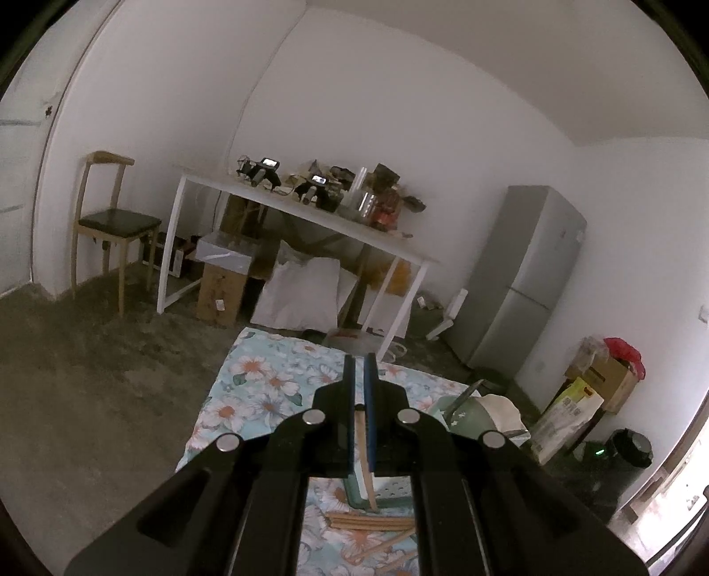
Estimate the camera's range to point x=238, y=146. No need to be exact. Spell it out.
Answer: Six feet.
how far is point x=524, y=324 from point x=482, y=157 in real life
No need to be exact. Spell it out.
Answer: Five feet.
Which one is farther, camera-wise: point x=339, y=209 or point x=292, y=88?
Answer: Point x=292, y=88.
Who is nearer to the camera, point x=524, y=324 or point x=313, y=211?
Answer: Point x=313, y=211.
From the camera, how far is point x=280, y=131? No need to be exact. Spell it out.
Answer: Six feet.
How far away does point x=482, y=157 sit from the point where this was shot? No need to be exact. Spell it out.
Answer: Seven feet.
